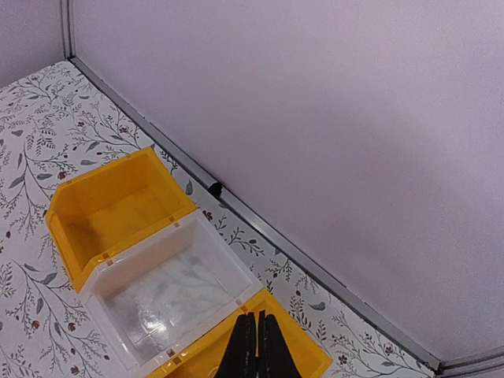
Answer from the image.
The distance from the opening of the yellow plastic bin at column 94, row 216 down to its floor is 7.6 cm.
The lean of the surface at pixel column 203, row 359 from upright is 90 degrees.
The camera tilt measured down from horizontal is 50 degrees.
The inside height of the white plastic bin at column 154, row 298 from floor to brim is 7.6 cm.
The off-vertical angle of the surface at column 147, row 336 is 89 degrees.
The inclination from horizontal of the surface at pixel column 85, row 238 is 1 degree.
